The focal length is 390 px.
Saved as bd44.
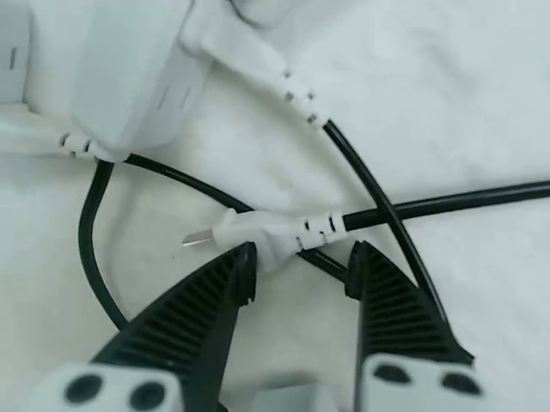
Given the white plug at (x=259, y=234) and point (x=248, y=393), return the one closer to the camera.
the white plug at (x=259, y=234)

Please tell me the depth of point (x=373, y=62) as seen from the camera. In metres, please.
0.11 m

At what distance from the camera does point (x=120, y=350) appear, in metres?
0.08 m

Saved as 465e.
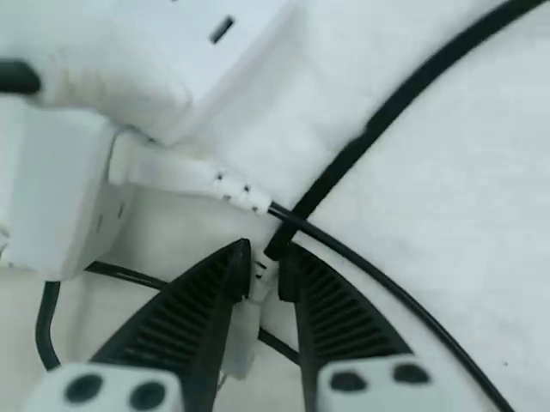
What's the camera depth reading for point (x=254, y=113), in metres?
0.11 m

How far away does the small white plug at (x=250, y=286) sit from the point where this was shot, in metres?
0.13 m

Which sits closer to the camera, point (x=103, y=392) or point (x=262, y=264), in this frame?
point (x=103, y=392)

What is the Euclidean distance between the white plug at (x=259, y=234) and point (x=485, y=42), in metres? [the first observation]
0.09 m

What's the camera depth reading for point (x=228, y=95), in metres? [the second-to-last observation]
0.12 m

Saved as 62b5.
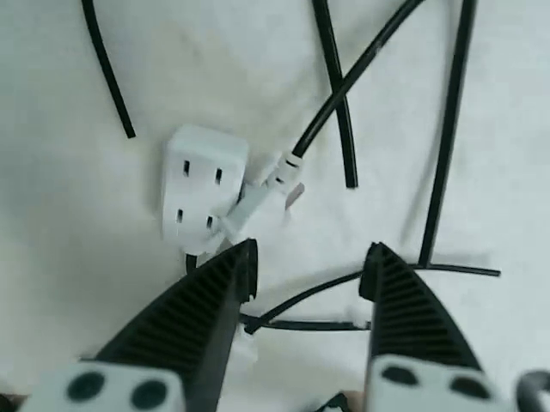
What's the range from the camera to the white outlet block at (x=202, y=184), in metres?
0.14 m

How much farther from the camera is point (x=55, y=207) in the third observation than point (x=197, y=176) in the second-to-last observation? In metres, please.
0.07 m

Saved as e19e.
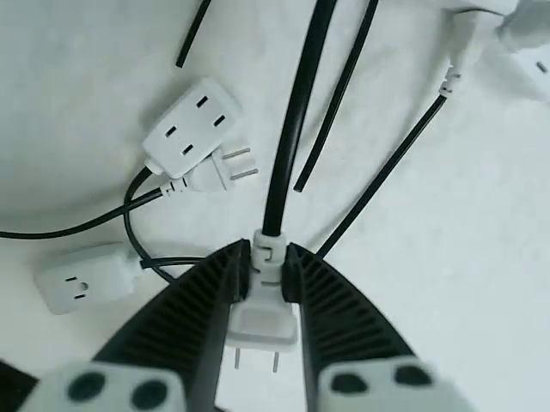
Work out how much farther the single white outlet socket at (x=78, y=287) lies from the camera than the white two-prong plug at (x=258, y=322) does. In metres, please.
0.09 m

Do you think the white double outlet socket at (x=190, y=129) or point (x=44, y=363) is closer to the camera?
the white double outlet socket at (x=190, y=129)

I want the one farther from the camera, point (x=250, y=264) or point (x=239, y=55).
point (x=239, y=55)

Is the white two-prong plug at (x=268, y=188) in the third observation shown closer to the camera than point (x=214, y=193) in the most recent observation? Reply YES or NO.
YES

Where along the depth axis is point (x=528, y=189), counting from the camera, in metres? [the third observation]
0.17 m

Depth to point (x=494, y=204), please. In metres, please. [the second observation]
0.11 m

